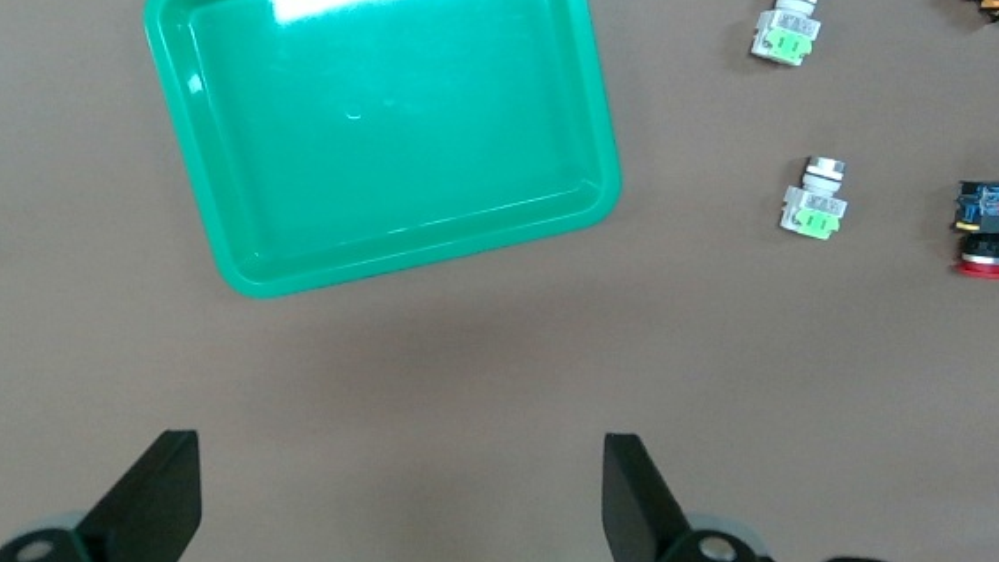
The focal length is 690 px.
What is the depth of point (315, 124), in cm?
55.6
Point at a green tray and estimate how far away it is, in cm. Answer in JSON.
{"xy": [389, 85], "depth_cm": 55.0}
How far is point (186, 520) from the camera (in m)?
0.143
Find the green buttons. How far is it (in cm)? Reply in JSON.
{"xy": [787, 23], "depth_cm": 52.0}
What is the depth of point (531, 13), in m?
0.541
